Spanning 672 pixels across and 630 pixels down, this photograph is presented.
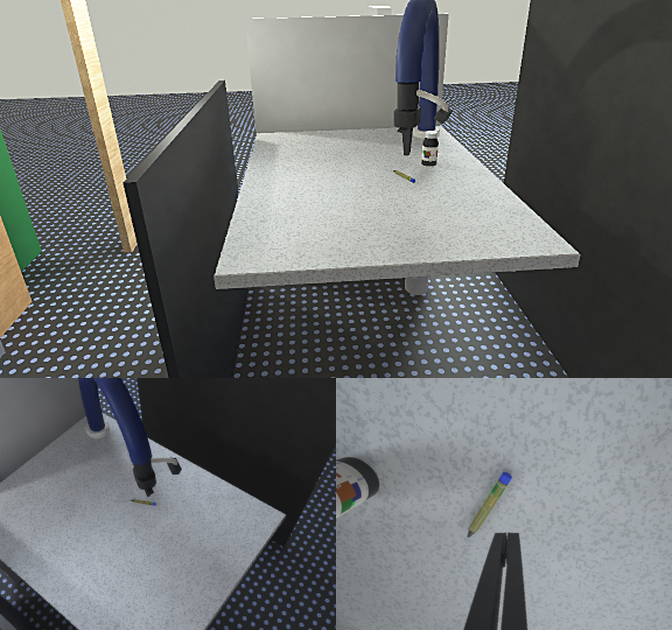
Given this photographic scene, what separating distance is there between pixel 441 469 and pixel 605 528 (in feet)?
0.60

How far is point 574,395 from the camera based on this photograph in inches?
5.68

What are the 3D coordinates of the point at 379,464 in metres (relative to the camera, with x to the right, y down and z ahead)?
(-0.119, -0.039, 0.190)

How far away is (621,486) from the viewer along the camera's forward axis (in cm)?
17.6

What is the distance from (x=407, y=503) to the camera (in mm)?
208

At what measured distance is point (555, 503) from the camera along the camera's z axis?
19.2 cm

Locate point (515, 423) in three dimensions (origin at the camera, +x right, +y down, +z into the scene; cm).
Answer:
(1.1, -7.0, 15.9)

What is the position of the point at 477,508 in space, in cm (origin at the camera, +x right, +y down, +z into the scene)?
(-2.7, 0.4, 20.3)

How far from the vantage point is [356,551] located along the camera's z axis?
247 mm

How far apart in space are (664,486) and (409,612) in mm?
365

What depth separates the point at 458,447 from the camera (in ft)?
0.57

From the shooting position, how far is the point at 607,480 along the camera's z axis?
17.5cm

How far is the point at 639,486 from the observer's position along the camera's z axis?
174mm

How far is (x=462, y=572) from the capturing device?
25.0 cm
